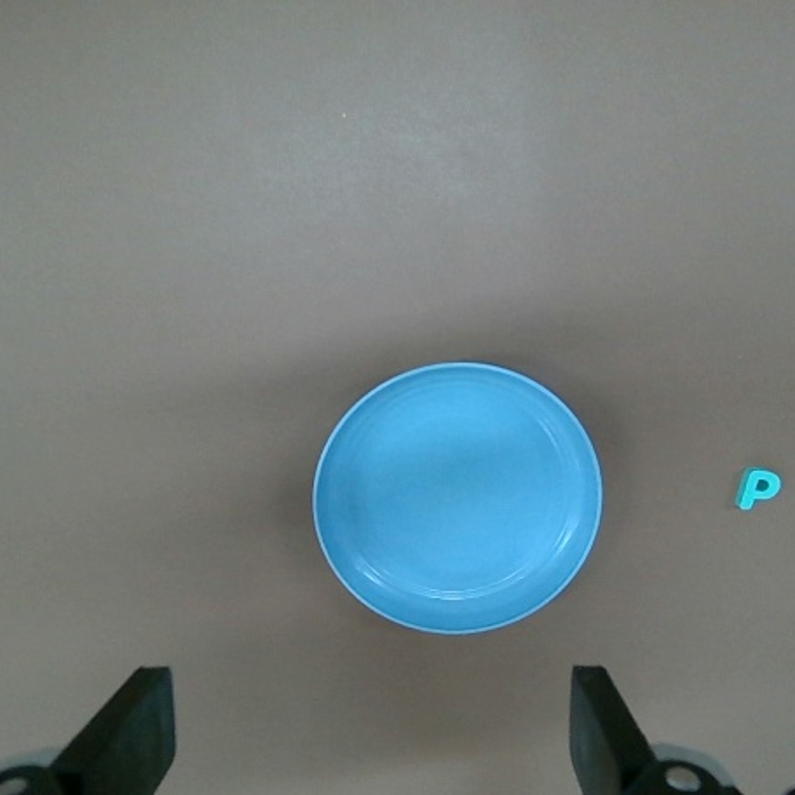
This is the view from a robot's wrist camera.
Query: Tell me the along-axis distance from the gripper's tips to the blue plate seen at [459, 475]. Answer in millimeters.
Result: 317 mm forward.
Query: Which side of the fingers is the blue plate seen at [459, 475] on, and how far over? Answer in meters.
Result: That's 0.040 m right.
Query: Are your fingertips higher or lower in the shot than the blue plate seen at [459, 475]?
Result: In the shot, the fingertips appear lower than the blue plate seen at [459, 475].
